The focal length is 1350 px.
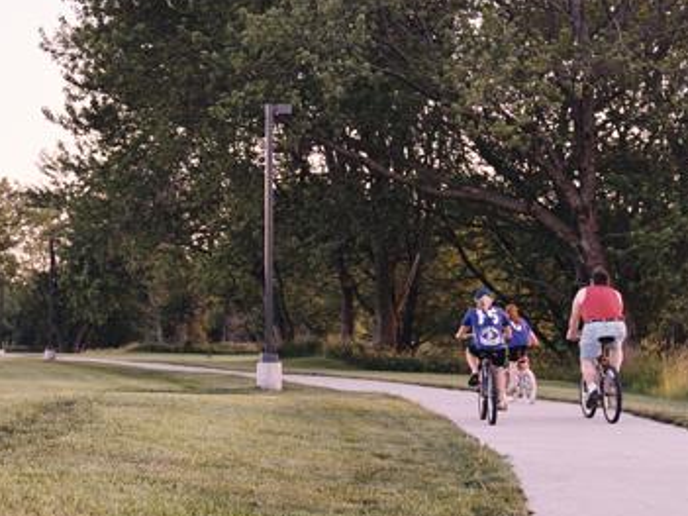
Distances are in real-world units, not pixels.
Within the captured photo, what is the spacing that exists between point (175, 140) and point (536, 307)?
1494 cm

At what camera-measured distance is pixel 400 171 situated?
3863 centimetres

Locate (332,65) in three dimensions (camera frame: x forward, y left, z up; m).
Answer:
(30.21, 0.27, 4.24)

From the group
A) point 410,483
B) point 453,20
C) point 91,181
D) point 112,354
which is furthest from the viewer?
point 112,354

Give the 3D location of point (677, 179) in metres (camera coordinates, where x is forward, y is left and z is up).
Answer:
(33.49, -8.12, 1.90)

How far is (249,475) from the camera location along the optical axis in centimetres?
1009

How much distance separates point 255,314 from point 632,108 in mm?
41552

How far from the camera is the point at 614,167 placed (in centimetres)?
3538

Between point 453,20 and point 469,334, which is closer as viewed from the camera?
point 469,334

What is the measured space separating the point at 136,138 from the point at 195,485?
31546 mm

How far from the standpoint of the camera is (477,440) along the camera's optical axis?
14358 millimetres

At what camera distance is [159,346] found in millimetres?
68251

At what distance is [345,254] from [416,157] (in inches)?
478

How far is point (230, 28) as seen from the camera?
101 ft

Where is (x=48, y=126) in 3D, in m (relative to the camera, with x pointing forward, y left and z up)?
(48.53, 10.62, 4.71)

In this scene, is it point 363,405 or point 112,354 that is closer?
point 363,405

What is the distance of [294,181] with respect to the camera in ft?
137

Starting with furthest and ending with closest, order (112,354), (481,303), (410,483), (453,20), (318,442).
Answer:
(112,354)
(453,20)
(481,303)
(318,442)
(410,483)

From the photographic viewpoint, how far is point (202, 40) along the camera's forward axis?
3355 centimetres

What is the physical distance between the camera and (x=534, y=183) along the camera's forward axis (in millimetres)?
36986

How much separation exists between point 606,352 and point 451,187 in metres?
18.6

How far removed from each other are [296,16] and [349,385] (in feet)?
27.2

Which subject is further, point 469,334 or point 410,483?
point 469,334
